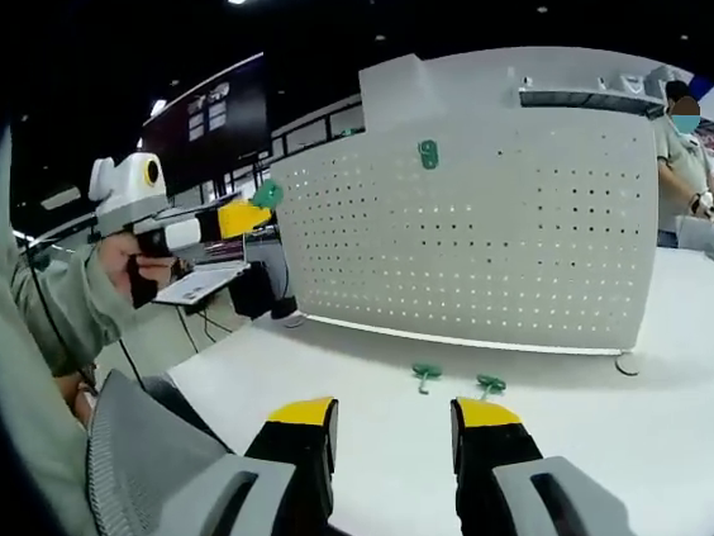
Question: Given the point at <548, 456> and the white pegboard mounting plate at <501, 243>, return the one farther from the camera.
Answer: It's the white pegboard mounting plate at <501, 243>.

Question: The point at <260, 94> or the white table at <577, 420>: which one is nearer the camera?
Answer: The white table at <577, 420> is nearer the lens.

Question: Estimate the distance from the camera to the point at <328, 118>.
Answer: 3839 mm or so.

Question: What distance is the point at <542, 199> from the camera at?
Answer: 284 mm, roughly.

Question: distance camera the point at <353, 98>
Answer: About 3466 mm from the camera.

